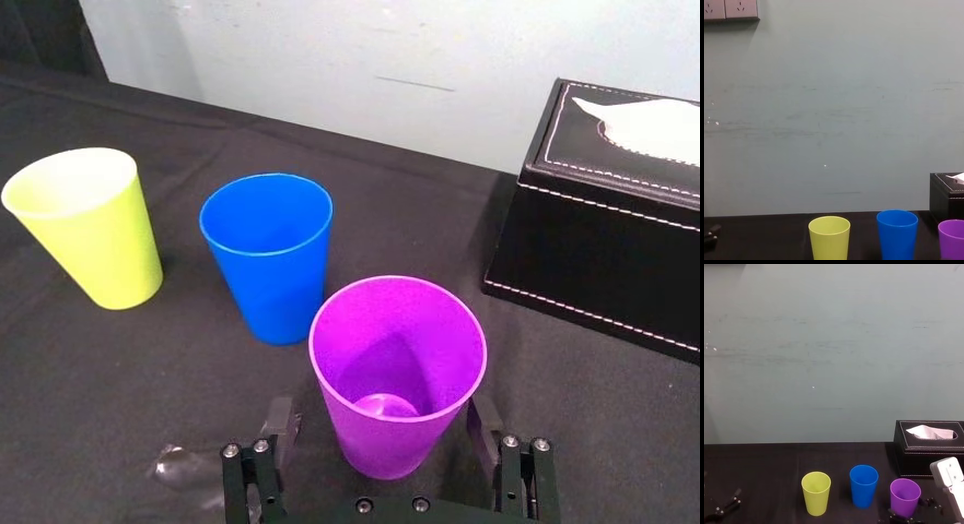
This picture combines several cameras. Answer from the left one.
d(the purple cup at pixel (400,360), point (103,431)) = 152 millimeters
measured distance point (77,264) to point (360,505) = 198 millimeters
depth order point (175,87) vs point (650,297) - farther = point (175,87)
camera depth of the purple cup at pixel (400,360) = 209 millimeters
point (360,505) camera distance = 120 millimeters
